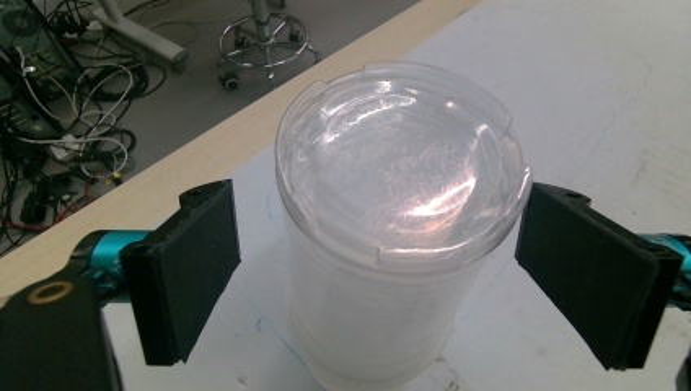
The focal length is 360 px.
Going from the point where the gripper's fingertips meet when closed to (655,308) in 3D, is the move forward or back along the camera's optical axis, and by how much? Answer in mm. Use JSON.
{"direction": "back", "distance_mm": 49}

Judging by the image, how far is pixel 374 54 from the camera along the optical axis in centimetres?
41.3

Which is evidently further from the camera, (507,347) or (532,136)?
(532,136)

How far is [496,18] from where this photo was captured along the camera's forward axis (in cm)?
42.2

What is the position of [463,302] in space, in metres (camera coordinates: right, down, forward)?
(0.079, 0.071, 0.236)

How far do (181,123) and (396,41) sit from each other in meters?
1.015

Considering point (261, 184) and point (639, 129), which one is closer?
point (261, 184)

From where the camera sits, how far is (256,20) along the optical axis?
45.13 inches

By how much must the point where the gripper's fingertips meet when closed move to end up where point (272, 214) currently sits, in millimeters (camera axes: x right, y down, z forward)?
(-65, 7, 158)

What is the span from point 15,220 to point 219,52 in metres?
0.892

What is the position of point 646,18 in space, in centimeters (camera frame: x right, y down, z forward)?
(36.5, -21.5, 42.7)

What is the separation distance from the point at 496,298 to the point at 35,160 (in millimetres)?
1385

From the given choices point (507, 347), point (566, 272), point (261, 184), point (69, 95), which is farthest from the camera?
point (69, 95)

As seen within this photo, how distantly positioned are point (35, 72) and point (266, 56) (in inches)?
28.49

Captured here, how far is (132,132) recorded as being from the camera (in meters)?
1.195

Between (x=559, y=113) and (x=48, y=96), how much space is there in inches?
59.56

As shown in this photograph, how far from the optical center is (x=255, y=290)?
0.238 m

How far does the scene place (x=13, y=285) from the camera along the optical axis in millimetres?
255

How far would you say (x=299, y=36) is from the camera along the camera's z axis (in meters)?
1.398

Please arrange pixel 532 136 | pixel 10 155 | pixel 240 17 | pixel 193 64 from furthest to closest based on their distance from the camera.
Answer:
pixel 240 17
pixel 193 64
pixel 10 155
pixel 532 136

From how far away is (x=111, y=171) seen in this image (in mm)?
1109

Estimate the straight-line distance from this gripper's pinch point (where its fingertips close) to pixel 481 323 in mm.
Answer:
158

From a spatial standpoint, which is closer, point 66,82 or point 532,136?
point 532,136

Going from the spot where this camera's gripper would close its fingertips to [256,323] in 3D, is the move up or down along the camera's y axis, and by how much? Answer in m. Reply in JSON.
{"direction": "down", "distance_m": 0.075}

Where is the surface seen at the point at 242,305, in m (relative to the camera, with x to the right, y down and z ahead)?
(-0.068, 0.073, 0.233)

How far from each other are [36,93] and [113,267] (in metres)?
1.459

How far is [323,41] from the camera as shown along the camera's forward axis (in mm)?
1455
